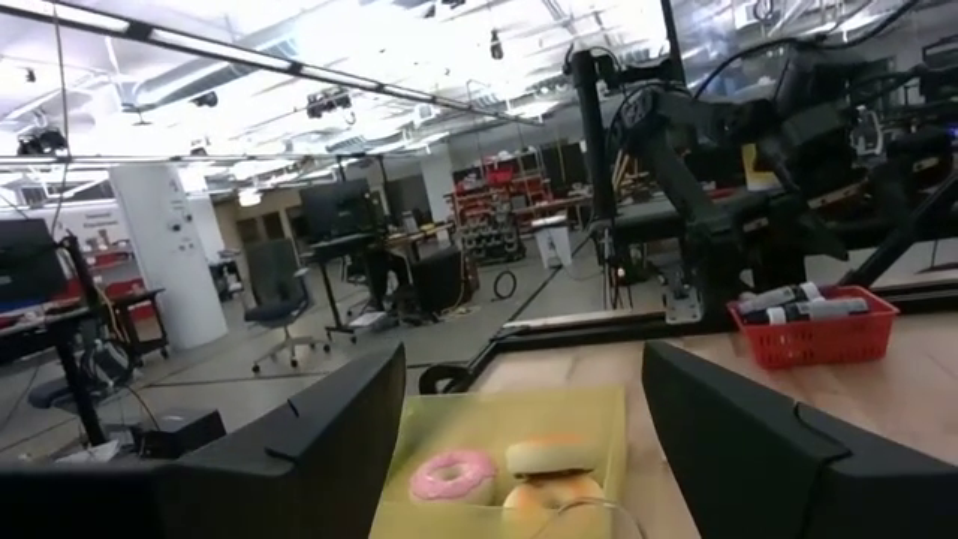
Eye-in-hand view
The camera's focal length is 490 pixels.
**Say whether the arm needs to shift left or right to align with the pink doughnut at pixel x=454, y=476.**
Compared with the jaws, the pink doughnut at pixel x=454, y=476 is off to the left.

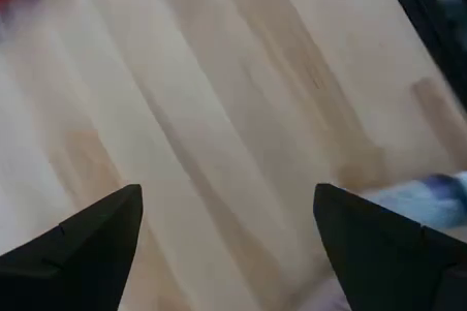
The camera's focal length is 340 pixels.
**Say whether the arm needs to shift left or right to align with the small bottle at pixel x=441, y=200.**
Compared with the jaws, the small bottle at pixel x=441, y=200 is off to the right.

